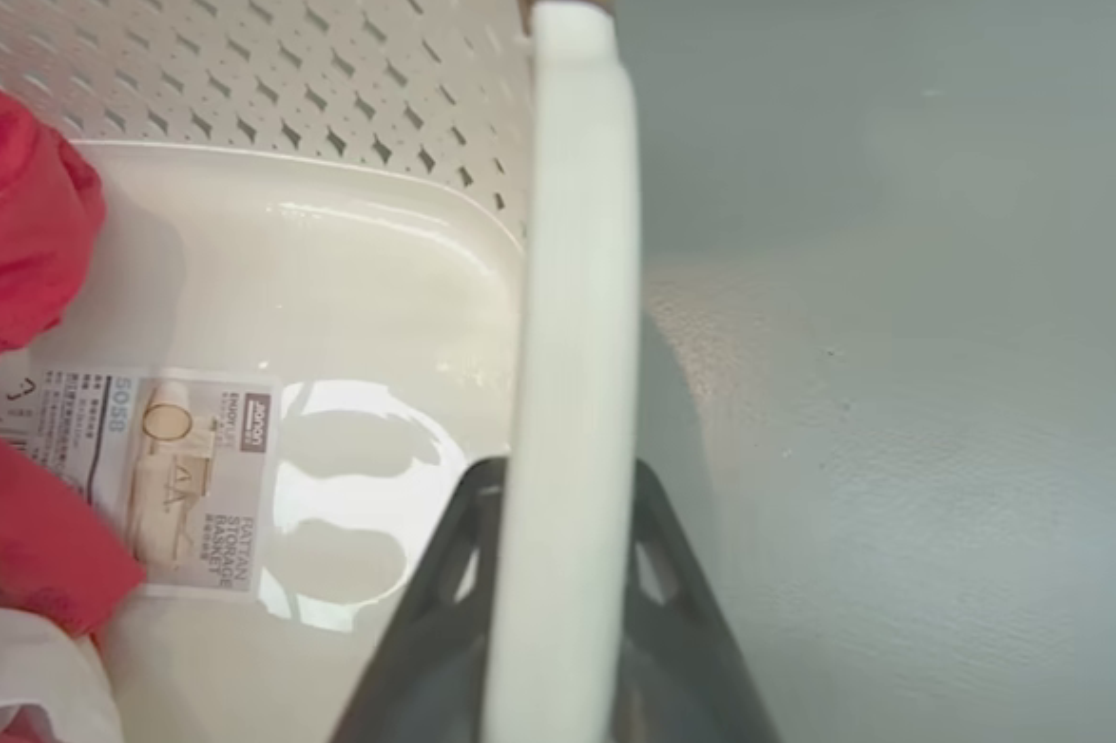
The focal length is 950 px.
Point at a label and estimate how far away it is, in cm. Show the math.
Location: (147, 434)
Endpoints: (127, 547), (134, 368)
Size in pixels = √((134 - 127)² + (547 - 368)²) = 179 px
True size ≈ 4.3 cm
Distance = focal length · true size / size in pixels = 950 · 4.3 / 179 = 22.8 cm
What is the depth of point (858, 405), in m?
0.225
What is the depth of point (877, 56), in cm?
23.2
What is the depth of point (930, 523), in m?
0.220
